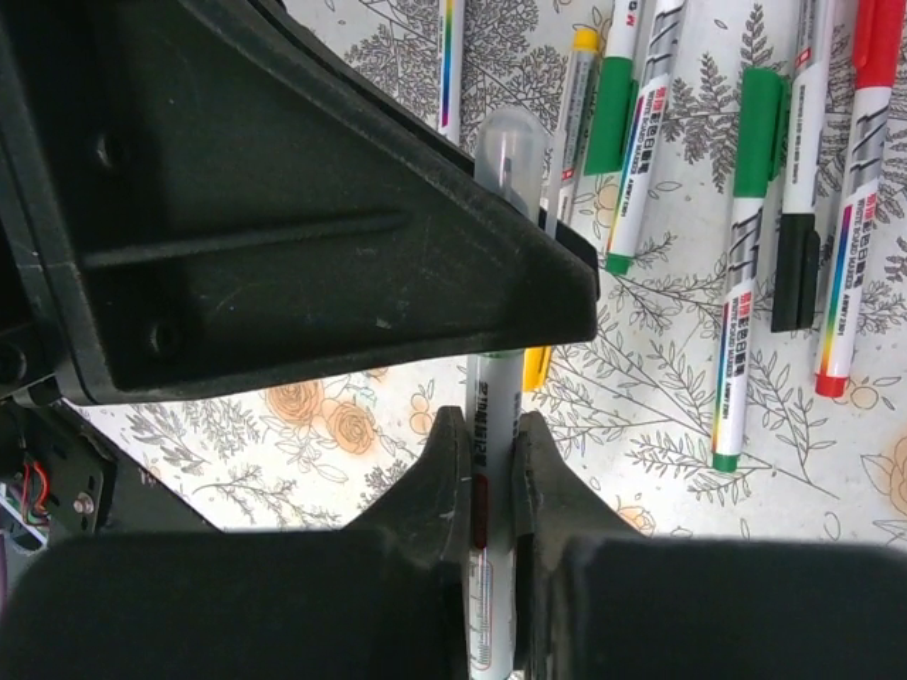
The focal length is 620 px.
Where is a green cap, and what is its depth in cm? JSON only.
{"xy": [763, 88], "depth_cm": 20.0}
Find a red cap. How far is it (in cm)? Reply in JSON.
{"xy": [876, 50], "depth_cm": 18.5}
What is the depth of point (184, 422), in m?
0.365
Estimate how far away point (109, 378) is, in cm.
9.4
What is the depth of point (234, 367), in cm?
10.2
